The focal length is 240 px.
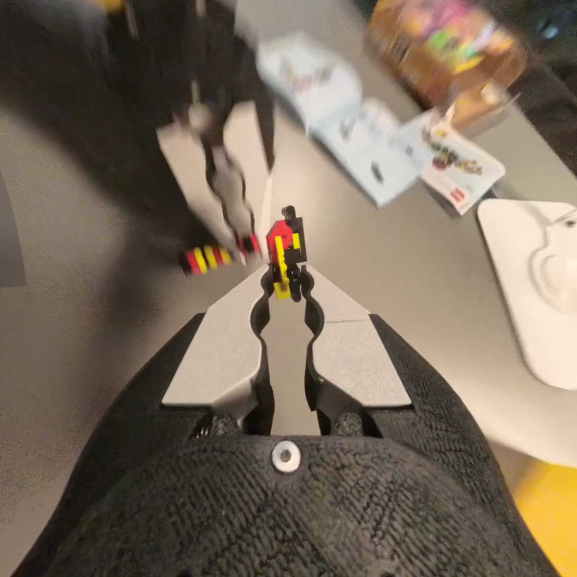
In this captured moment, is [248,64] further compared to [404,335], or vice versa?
[404,335]

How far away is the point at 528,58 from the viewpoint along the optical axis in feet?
5.95

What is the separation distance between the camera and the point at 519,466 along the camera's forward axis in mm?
218

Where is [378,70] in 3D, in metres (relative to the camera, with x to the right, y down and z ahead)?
(0.134, -0.324, 0.360)

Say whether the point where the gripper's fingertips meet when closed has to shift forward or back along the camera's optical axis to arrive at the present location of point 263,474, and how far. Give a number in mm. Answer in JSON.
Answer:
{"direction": "back", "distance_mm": 106}

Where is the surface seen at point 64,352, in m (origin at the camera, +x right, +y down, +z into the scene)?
(-0.186, 0.053, 0.201)

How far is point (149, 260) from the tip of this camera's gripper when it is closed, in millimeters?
156

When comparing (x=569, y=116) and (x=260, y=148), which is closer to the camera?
(x=260, y=148)

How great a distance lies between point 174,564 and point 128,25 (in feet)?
0.72

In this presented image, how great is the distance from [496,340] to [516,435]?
0.09 meters

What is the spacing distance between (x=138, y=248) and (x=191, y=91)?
14.7cm

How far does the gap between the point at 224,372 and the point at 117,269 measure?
21.3 centimetres

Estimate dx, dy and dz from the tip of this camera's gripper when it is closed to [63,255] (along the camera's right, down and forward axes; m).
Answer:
(-0.207, -0.017, 0.070)

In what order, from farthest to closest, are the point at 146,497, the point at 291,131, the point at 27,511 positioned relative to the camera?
the point at 291,131 → the point at 27,511 → the point at 146,497

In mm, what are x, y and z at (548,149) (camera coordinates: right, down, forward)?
(393, -211, 366)

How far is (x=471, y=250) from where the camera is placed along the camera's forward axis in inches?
11.39

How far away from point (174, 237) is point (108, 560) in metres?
0.24

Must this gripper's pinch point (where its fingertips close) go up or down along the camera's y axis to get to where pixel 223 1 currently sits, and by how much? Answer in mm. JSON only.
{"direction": "up", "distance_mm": 146}

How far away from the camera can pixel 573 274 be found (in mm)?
285

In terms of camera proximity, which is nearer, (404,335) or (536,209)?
(404,335)

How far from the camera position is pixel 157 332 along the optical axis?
215 mm

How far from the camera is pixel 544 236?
1.007 feet

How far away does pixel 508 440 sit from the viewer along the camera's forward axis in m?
0.23

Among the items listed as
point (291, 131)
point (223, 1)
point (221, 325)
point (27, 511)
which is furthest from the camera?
point (291, 131)

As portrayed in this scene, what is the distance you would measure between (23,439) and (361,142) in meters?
0.43

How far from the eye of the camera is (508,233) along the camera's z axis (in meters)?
0.30

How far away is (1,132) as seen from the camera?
24.7cm
